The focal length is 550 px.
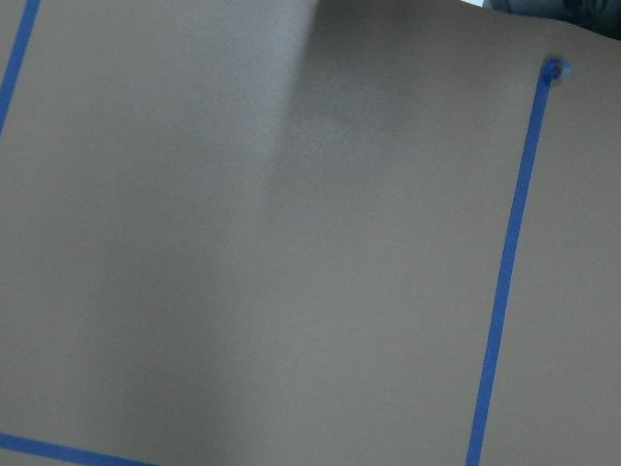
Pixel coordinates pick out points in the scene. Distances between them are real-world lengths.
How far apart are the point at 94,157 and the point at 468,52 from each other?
302 mm

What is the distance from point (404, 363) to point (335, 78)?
0.224m

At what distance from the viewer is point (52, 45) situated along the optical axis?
0.412 meters

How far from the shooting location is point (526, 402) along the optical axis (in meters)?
0.415

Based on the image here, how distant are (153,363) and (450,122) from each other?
29.1 cm

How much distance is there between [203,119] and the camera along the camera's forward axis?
0.416 metres

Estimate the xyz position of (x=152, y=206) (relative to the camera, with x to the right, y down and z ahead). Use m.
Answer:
(-0.118, -0.019, 0.406)

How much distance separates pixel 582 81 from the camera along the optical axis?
1.468ft

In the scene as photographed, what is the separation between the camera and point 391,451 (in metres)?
0.402

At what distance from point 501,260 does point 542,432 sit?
5.16 inches

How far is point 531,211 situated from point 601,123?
94 millimetres

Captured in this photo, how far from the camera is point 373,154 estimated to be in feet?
1.396

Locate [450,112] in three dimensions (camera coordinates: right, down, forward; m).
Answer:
(0.110, -0.095, 0.435)

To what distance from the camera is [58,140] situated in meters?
0.405

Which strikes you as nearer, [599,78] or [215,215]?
[215,215]

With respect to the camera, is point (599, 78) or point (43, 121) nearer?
point (43, 121)

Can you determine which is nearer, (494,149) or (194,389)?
(194,389)

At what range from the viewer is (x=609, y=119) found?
1.463 ft

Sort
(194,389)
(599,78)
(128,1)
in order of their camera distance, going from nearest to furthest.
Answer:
(194,389)
(128,1)
(599,78)

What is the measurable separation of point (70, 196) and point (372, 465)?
29.7 cm

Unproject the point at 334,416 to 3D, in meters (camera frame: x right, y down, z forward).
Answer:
(0.018, 0.135, 0.401)

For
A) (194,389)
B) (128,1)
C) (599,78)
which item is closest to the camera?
(194,389)

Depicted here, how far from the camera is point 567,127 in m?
0.442
